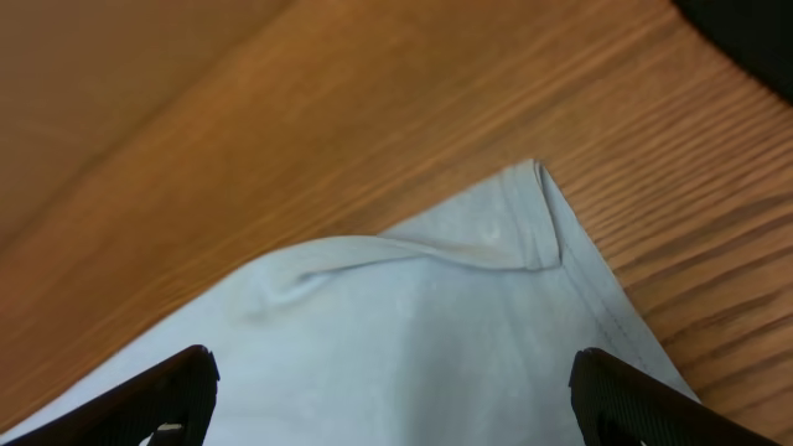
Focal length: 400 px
Tell me whether the jaws would still fall short of the cloth at (398, 338) once pushed 200 mm along their axis.
A. Yes
B. No
Answer: B.
left/right distance from the fingertips to the cloth at (398, 338)
Answer: 2 mm to the right
